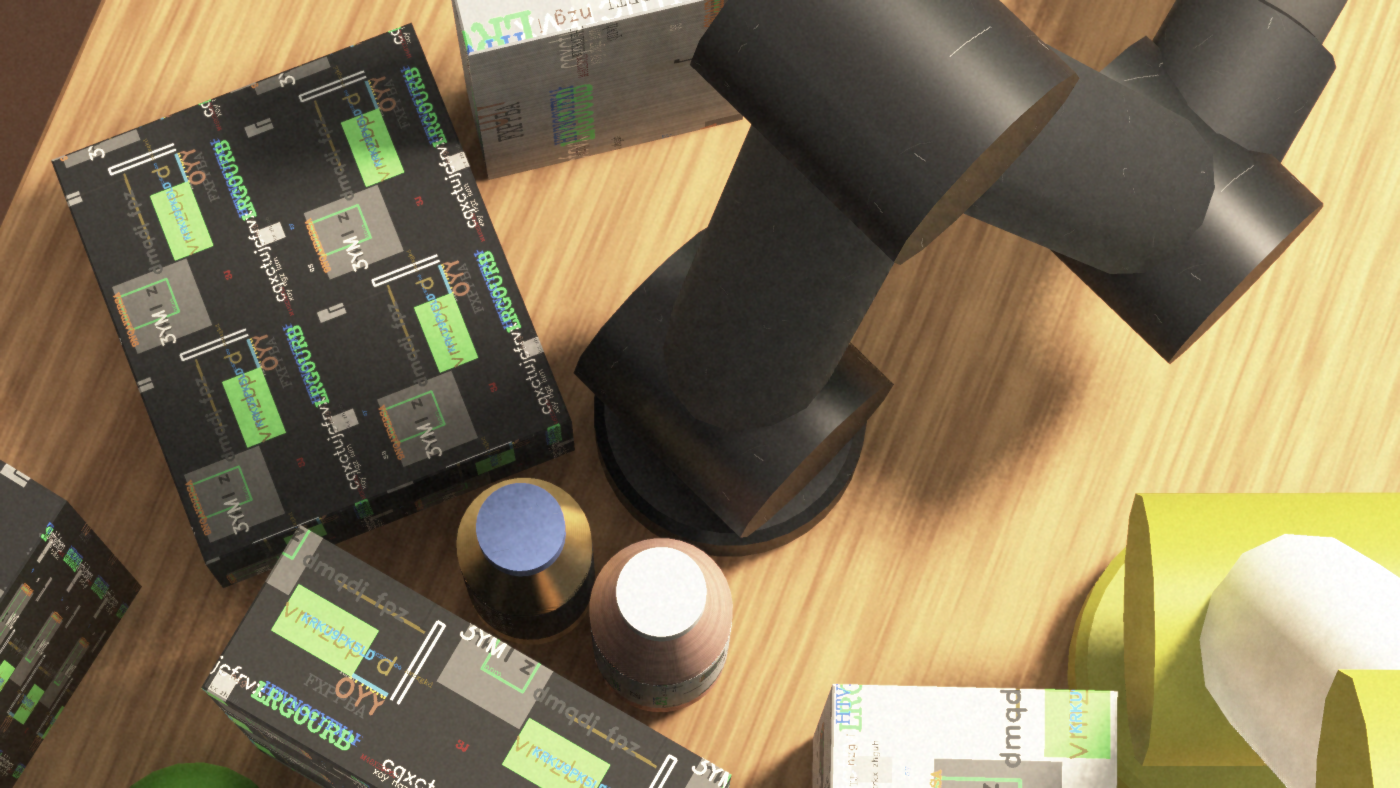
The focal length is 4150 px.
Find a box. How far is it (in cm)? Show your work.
Location: (315, 304)
Edge pixels: (231, 91), (398, 518)
Span in the image = √((398 - 231)² + (518 - 91)²) = 458 px
Physical span ≈ 16.6 cm
Depth = focal length × physical span / span in the image = 4150 × 16.6 / 458 = 150.4 cm
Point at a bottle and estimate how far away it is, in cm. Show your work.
Location: (660, 624)
Edge pixels: (590, 625), (731, 625)
Span in the image = 731 - 590 = 141 px
Physical span ≈ 4.8 cm
Depth = focal length × physical span / span in the image = 4150 × 4.8 / 141 = 141.3 cm
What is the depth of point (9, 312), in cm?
154.1
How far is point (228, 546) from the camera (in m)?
1.463
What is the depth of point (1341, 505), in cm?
136.7
